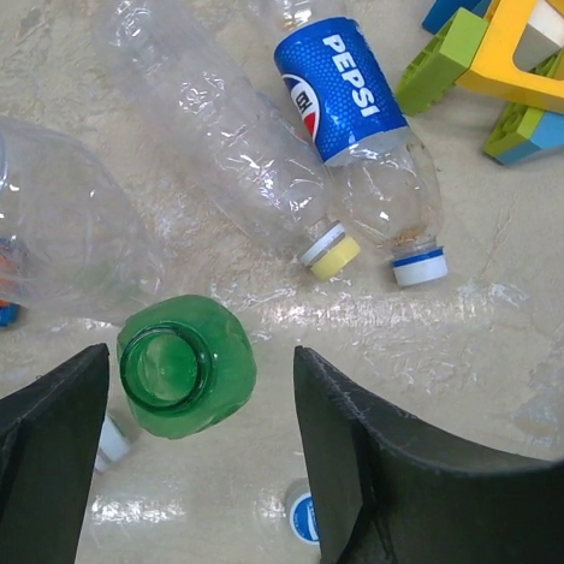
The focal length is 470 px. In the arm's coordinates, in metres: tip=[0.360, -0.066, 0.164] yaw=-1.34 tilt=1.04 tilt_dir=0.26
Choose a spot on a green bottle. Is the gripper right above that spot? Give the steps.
Green bottle: at (186, 362)
Going straight down, the gripper lands at: (199, 356)
Error right in the image: about -0.004 m
Error up in the image: about -0.002 m
Image right, in the arm's axes = (cos(yaw), sin(yaw)) = (cos(-1.34), sin(-1.34)) = (0.229, -0.973)
Image up, in the arm's axes = (-sin(yaw), cos(yaw)) = (0.973, 0.229)
Move = error right * image right + error up * image up = -0.004 * (0.229, -0.973) + (-0.002) * (0.973, 0.229) = (-0.003, 0.003) m
New position = tip + move = (0.360, -0.066) + (-0.003, 0.003) = (0.357, -0.063) m
Distance to move = sqrt((-0.003)^2 + 0.003^2) = 0.004 m
Lined up (within 0.02 m)? 0.004 < 0.02, so yes
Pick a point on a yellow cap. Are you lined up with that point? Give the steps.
Yellow cap: at (346, 250)
Going straight down, the gripper lands at: (199, 356)
Error right in the image: about 0.073 m
Error up in the image: about 0.062 m
Image right, in the arm's axes = (cos(yaw), sin(yaw)) = (cos(-1.34), sin(-1.34)) = (0.229, -0.973)
Image up, in the arm's axes = (-sin(yaw), cos(yaw)) = (0.973, 0.229)
Move = error right * image right + error up * image up = 0.073 * (0.229, -0.973) + 0.062 * (0.973, 0.229) = (0.077, -0.057) m
New position = tip + move = (0.360, -0.066) + (0.077, -0.057) = (0.437, -0.123) m
Distance to move = sqrt(0.077^2 + (-0.057)^2) = 0.096 m
Lined up (within 0.02 m)? 0.096 >= 0.02, so no
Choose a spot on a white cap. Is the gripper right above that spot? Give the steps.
White cap: at (114, 446)
Going straight down, the gripper lands at: (199, 356)
Error right in the image: about -0.058 m
Error up in the image: about -0.045 m
Image right, in the arm's axes = (cos(yaw), sin(yaw)) = (cos(-1.34), sin(-1.34)) = (0.229, -0.973)
Image up, in the arm's axes = (-sin(yaw), cos(yaw)) = (0.973, 0.229)
Move = error right * image right + error up * image up = -0.058 * (0.229, -0.973) + (-0.045) * (0.973, 0.229) = (-0.057, 0.046) m
New position = tip + move = (0.360, -0.066) + (-0.057, 0.046) = (0.303, -0.020) m
Distance to move = sqrt((-0.057)^2 + 0.046^2) = 0.073 m
Lined up (within 0.02 m)? 0.073 >= 0.02, so no
